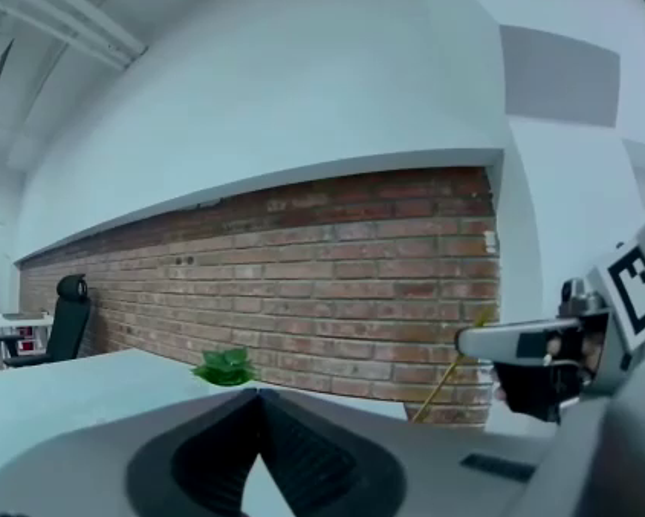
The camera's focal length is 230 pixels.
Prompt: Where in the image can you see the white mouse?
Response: No white mouse visible

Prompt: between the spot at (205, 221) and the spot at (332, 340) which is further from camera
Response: The spot at (205, 221)

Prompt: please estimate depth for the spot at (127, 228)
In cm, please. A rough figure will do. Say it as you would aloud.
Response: Ninety-nine centimetres

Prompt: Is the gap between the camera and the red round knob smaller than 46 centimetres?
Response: Not in the image

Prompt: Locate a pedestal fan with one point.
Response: Pedestal fan not found

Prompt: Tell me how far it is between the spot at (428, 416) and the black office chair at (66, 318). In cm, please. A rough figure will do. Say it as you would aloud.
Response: One hundred eighty-five centimetres

